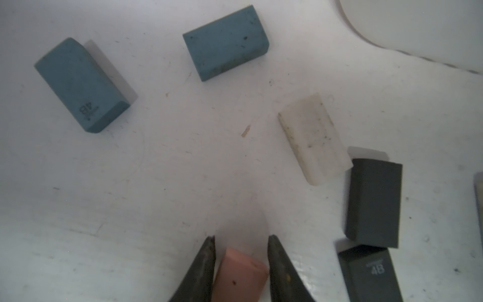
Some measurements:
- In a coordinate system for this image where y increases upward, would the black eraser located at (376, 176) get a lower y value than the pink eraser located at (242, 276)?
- No
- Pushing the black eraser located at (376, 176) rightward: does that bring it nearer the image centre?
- No
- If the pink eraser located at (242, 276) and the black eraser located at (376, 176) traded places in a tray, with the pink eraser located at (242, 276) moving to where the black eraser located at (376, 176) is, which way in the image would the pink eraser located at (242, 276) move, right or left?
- Right
